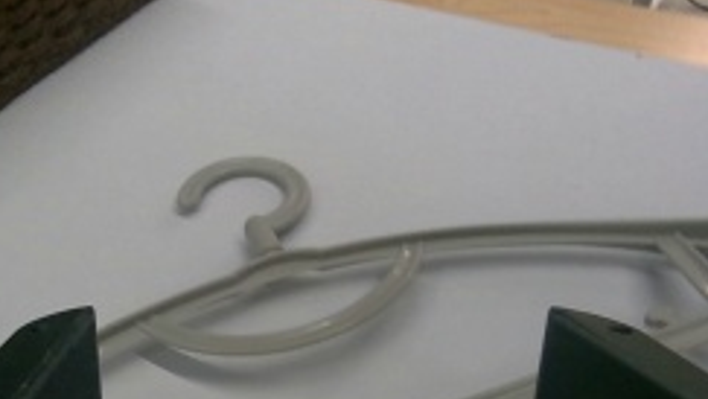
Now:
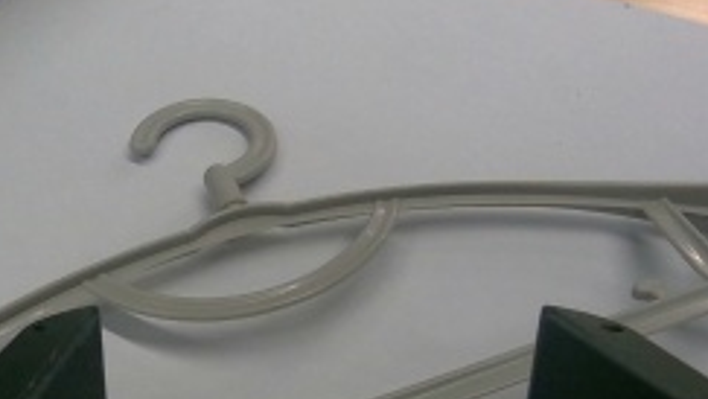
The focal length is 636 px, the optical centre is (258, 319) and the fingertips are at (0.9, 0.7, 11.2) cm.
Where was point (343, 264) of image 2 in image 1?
[372, 301]
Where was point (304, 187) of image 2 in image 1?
[337, 234]
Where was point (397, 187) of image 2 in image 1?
[421, 231]
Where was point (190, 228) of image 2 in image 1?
[232, 273]
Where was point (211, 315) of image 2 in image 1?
[250, 351]
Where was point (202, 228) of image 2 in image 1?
[243, 273]
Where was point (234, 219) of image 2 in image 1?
[272, 264]
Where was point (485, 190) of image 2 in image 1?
[505, 231]
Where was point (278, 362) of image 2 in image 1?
[313, 392]
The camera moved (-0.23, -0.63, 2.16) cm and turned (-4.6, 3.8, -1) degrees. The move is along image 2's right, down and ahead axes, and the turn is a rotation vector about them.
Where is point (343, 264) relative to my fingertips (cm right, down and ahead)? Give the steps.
In image 1: (372, 301)
Lens distortion: small
Corrected for the turn = (372, 301) rotated by (4.6, -3.8, 1) degrees = (330, 252)
Parallax in x = 330 − 343 = -13 px
Pixels from centre = 330 − 258 = 72 px
Depth = (focal length × move right − pixels from centre × move ahead) ÷ parallax = (636 × (-0.23) − 72 × 2.16) ÷ (-13) = (-146.28 − 155.52) ÷ (-13) = -301.8 ÷ (-13) = 23.2 cm
Right of the camera = (x − centre x) × depth ÷ focal length = (343 − 258) × 23.2 ÷ 636 = 3.1 cm
Down from the camera = (y − centre y) × depth ÷ focal length = (264 − 319) × 23.2 ÷ 636 = -2.0 cm
Offset = (right, down, depth) − fingertips = (3.1, -2.0, 23.2) − (0.9, 0.7, 11.2) = (2.2, -2.7, 12.0) cm
Between the fingers? no
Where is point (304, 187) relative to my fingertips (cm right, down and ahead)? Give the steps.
In image 1: (337, 234)
Lens distortion: small
Corrected for the turn = (337, 234) rotated by (4.6, -3.8, 1) degrees = (297, 183)
Parallax in x = 297 − 304 = -7 px, too small to triangulate
Estimated depth ≈ 27.1 cm
Right of the camera = (x − centre x) × depth ÷ focal length = (304 − 258) × 27.1 ÷ 636 = 2.0 cm
Down from the camera = (y − centre y) × depth ÷ focal length = (187 − 319) × 27.1 ÷ 636 = -5.6 cm
Offset = (right, down, depth) − fingertips = (2.0, -5.6, 27.1) − (0.9, 0.7, 11.2) = (1.1, -6.3, 15.9) cm
Between the fingers? no
